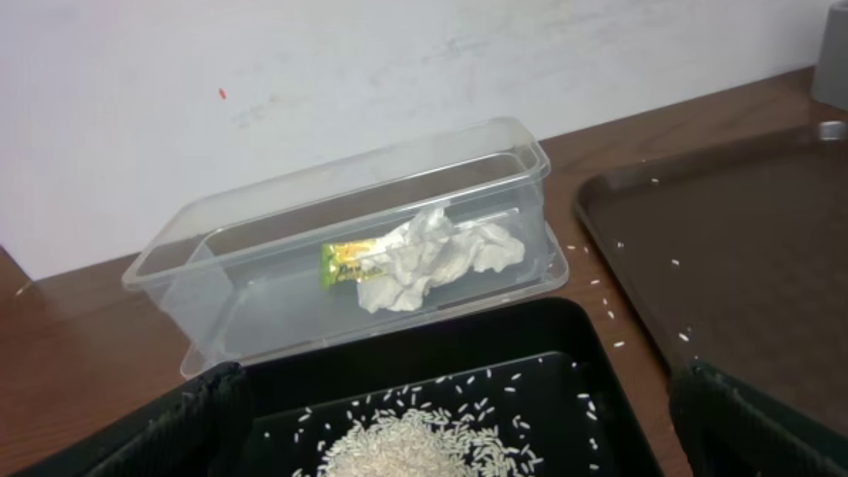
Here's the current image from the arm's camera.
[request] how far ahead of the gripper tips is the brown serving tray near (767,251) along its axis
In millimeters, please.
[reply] ~226 millimeters.
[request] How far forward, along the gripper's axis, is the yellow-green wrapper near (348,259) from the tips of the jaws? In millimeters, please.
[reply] ~228 millimeters.
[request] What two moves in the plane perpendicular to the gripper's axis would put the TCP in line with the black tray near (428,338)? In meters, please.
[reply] 0.019 meters to the left, 0.131 meters down.
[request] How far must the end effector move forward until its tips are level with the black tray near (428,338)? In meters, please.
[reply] ~0.169 meters.
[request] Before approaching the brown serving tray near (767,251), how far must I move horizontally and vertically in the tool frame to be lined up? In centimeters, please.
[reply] 23.0 centimeters to the right, 9.7 centimeters down.
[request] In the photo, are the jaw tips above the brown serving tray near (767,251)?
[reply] No.
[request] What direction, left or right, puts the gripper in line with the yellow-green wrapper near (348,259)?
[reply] Left.
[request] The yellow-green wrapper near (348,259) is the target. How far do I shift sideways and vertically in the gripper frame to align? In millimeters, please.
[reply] 82 millimeters to the left, 105 millimeters down.
